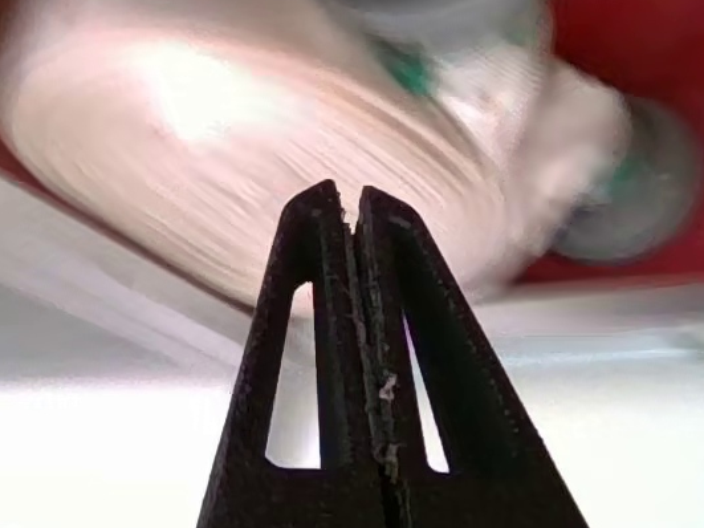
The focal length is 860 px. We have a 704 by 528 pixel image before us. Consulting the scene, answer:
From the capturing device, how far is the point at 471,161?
0.41 m

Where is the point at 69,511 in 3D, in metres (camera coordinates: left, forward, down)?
(0.230, 0.687, 0.200)

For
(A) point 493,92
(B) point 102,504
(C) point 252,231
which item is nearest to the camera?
(A) point 493,92

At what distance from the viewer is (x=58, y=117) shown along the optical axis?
1.206 feet

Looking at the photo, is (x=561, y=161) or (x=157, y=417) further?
(x=157, y=417)

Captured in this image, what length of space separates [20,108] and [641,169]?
1.100 feet

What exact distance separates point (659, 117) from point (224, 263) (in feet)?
0.88

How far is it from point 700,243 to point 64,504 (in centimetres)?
51.5

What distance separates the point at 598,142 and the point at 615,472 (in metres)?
0.17

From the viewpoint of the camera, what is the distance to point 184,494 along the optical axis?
0.64 meters

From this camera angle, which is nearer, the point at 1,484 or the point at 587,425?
the point at 587,425

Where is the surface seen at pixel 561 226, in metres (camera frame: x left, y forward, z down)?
(-0.120, 0.512, -0.023)

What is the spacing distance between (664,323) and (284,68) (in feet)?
0.77

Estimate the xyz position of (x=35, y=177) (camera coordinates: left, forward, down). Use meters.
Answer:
(0.157, 0.412, -0.043)

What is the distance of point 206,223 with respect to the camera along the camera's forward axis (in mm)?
466

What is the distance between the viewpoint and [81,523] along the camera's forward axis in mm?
678

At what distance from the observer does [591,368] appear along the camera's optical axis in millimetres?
475

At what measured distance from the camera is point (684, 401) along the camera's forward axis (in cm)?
45.1

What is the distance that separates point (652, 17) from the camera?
0.47 metres

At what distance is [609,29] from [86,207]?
30.1cm

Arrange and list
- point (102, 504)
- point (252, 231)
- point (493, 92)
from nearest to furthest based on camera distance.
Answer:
point (493, 92) < point (252, 231) < point (102, 504)

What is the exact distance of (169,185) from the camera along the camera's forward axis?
0.43 meters
